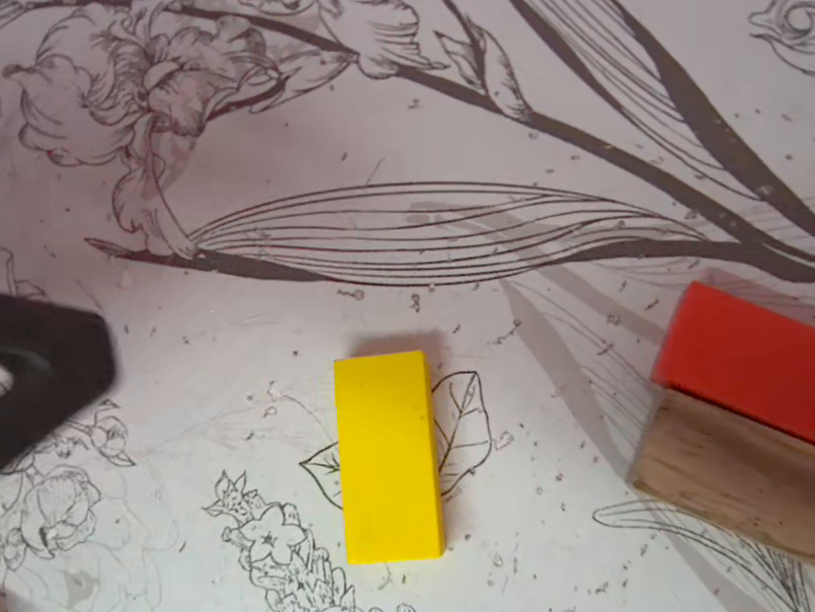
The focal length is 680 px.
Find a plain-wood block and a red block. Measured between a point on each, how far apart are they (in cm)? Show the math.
Plain-wood block: at (720, 464), depth ~ 19.8 cm
Red block: at (746, 359), depth ~ 20.1 cm
Difference across the image ~ 3.0 cm
Depth difference = 20.1 - 19.8 = 0.3 cm
Total distance = sqrt(difference across the image**2 + depth difference**2) = sqrt(3.0**2 + 0.3**2) = 3.0 cm
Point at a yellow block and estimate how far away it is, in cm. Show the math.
Pixel: (382, 388)
Edges: (339, 462), (435, 454)
Apparent size = sqrt((435 - 339)**2 + (462 - 454)**2) = 96 px
Real size ~ 3.1 cm
Depth = focal length * real size / apparent size = 680 * 3.1 / 96 = 22.0 cm
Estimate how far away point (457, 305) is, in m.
0.23
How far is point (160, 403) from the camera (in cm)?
24.9
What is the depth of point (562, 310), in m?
0.23
